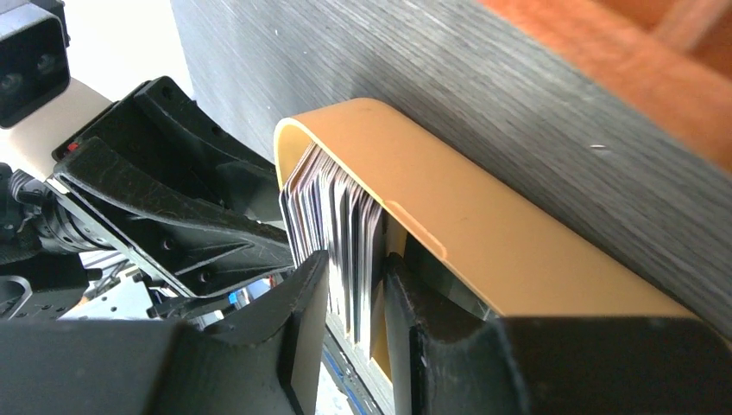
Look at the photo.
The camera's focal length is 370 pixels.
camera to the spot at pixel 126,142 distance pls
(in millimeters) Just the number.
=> 190
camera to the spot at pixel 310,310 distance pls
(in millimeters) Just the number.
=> 93
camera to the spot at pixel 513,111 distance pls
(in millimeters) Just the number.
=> 109
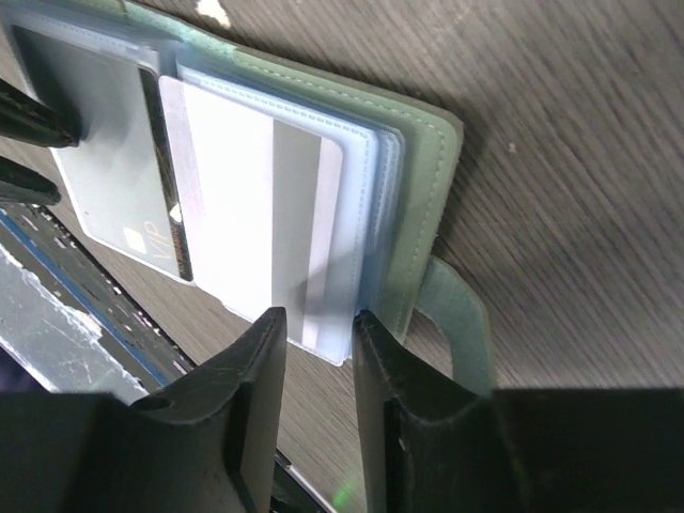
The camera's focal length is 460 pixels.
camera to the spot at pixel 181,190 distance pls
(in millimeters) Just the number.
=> 142
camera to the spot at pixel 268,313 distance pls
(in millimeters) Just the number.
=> 136
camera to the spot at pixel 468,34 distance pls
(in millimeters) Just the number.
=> 87
